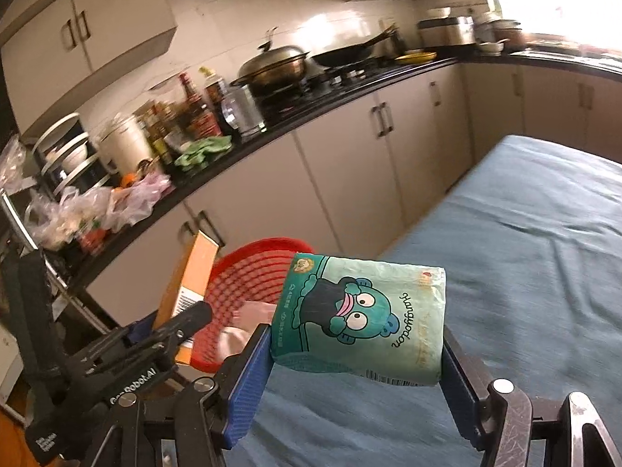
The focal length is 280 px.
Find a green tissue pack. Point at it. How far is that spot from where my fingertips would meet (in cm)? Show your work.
Where the fingertips would meet: at (353, 332), depth ~ 12.9 cm
Green tissue pack: at (370, 319), depth ~ 9.9 cm
Forward = object depth - fingertip depth = 9.9 - 12.9 = -3.0 cm
Right of the fingertips ~ 0.6 cm
Down from the fingertips ~ -1.3 cm
Total distance = sqrt(forward**2 + right**2 + down**2) = sqrt((-3.0)**2 + 0.6**2 + (-1.3)**2) = 3.3 cm
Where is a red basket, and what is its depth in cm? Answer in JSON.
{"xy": [255, 271], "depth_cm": 40.7}
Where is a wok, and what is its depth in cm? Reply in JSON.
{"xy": [352, 54], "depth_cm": 102.7}
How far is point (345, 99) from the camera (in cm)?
87.7
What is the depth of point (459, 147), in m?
1.484
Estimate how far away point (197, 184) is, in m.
0.657
